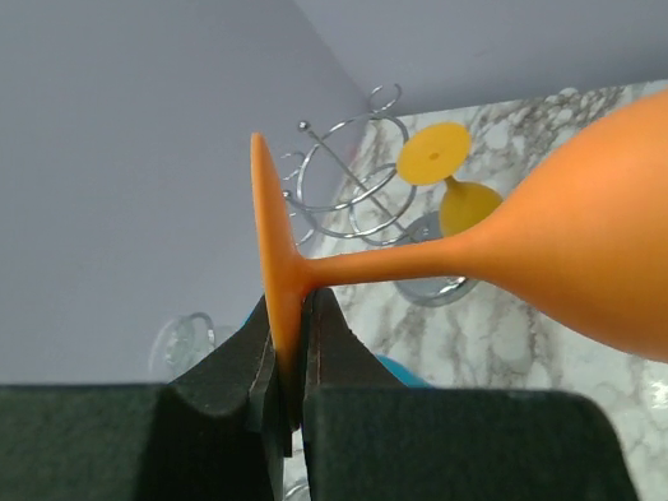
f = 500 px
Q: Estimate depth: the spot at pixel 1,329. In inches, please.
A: 21.4 in
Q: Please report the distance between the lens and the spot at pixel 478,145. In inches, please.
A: 30.8 in
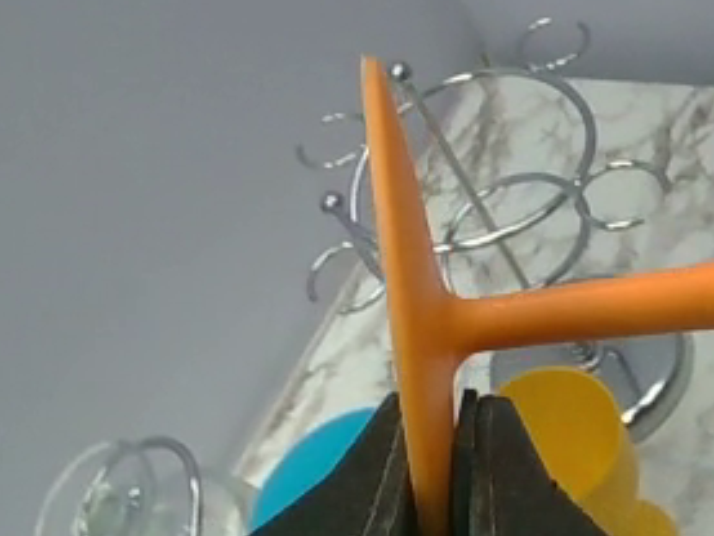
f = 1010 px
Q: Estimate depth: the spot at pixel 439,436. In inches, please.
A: 4.6 in
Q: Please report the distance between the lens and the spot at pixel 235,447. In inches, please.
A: 33.0 in
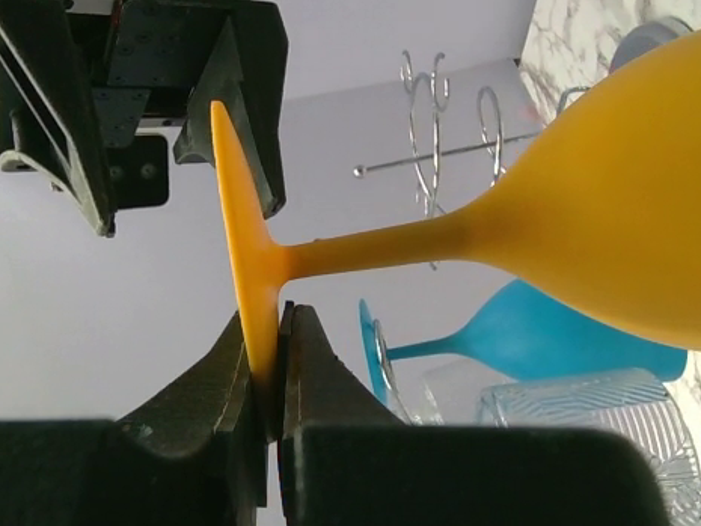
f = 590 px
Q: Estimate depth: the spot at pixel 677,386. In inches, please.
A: 26.6 in
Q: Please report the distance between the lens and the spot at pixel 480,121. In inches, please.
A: 36.2 in
